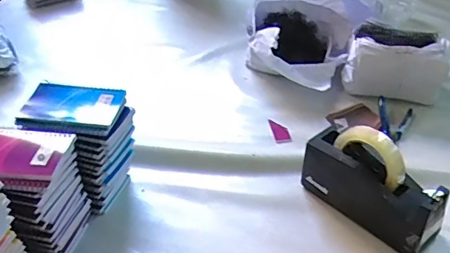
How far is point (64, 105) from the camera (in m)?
0.618
